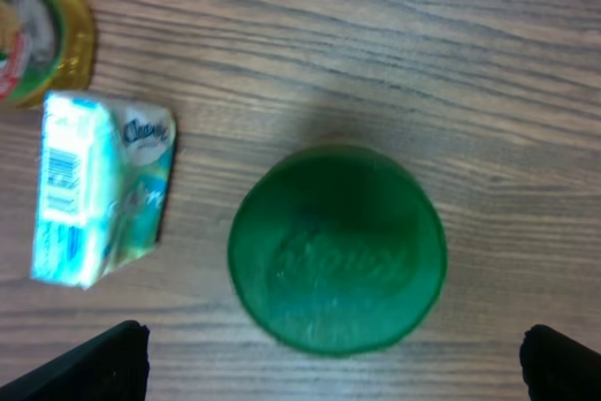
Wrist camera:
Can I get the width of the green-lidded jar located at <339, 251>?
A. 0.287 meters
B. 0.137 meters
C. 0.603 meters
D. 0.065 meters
D. 0.065 meters
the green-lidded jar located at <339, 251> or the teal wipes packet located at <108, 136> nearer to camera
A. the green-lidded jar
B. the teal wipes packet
A. the green-lidded jar
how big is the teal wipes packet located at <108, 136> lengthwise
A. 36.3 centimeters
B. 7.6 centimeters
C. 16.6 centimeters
B. 7.6 centimeters
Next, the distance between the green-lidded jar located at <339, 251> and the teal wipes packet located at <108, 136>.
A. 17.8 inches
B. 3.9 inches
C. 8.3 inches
B. 3.9 inches
